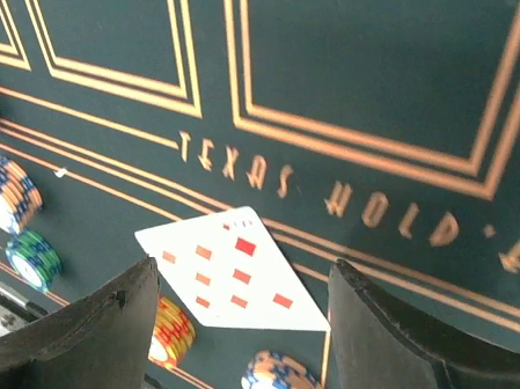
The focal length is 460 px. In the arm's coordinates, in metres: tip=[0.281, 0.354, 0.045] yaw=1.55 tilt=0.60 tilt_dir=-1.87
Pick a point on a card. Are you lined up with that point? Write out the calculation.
Card: at (220, 261)
Where the gripper would land if it went straight down: (281, 226)
Error right in the picture ≈ -0.029 m
Error up in the picture ≈ -0.036 m
Picture right, in the arm's axes = (cos(yaw), sin(yaw)) = (cos(1.55), sin(1.55)) = (0.021, 1.000)
Picture up, in the arm's axes = (-sin(yaw), cos(yaw)) = (-1.000, 0.021)
Move = error right · picture right + error up · picture up = -0.029 · (0.021, 1.000) + (-0.036) · (-1.000, 0.021) = (0.035, -0.030) m
New position = tip + move = (0.281, 0.354) + (0.035, -0.030) = (0.316, 0.324) m
Length of the move = √(0.035² + (-0.030)²) = 0.046 m
Lined up (within 0.02 m)? 0.046 ≥ 0.02, so no
